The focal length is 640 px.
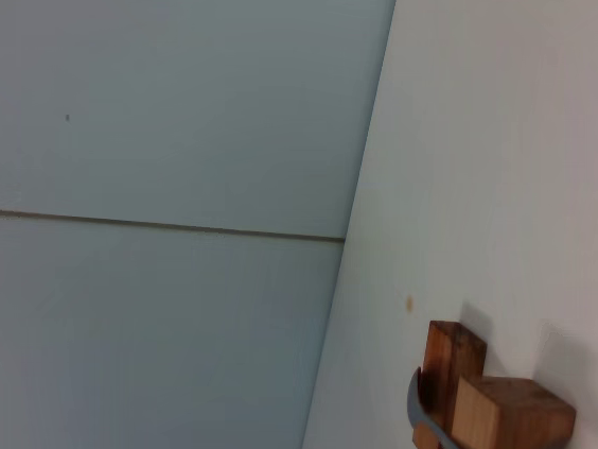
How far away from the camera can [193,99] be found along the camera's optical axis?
0.452 metres

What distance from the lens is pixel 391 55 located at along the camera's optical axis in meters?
0.449

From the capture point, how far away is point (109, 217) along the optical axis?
46.9cm

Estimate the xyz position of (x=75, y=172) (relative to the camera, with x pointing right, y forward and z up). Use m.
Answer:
(-0.156, 0.454, 0.036)

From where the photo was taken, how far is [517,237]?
0.262m

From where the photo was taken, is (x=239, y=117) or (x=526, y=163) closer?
(x=526, y=163)

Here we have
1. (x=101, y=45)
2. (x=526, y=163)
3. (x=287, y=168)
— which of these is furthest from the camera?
(x=287, y=168)

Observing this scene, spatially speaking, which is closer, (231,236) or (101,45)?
(101,45)

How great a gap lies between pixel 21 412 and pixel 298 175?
0.290 m

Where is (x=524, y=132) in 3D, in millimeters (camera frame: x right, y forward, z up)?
(92, 265, 38)

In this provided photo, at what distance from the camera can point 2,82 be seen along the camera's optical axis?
42.5 cm

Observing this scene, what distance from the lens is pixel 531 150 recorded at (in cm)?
25.8

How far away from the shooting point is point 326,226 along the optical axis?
0.505 meters

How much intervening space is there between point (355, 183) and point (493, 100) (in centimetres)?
20.9

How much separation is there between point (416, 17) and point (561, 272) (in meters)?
0.230

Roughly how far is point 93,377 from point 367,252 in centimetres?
24.3

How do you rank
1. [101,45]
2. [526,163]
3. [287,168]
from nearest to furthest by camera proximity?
[526,163] → [101,45] → [287,168]

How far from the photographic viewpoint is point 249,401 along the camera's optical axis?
1.817 ft

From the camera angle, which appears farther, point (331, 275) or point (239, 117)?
point (331, 275)

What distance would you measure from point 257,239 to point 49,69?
0.187 m

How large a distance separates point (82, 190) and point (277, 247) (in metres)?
0.150

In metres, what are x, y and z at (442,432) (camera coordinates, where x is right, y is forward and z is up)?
(0.054, 0.244, -0.079)

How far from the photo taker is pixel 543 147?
0.251 meters
